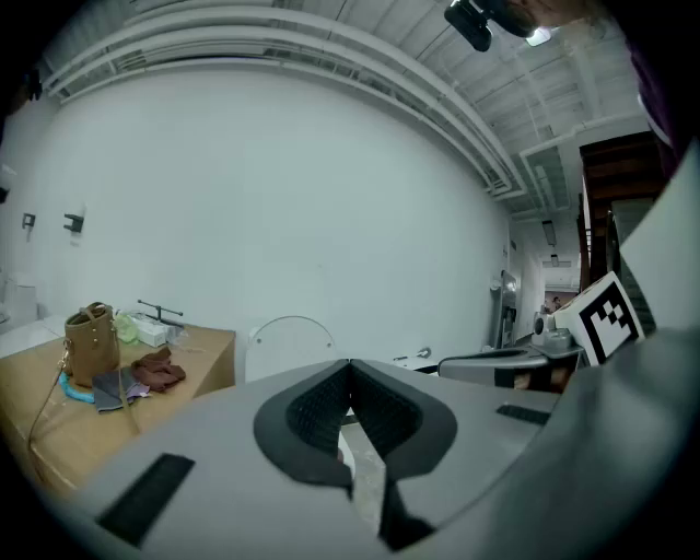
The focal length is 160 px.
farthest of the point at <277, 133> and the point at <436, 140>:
The point at <436, 140>
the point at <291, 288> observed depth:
82.4 cm
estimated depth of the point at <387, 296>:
104.7 cm
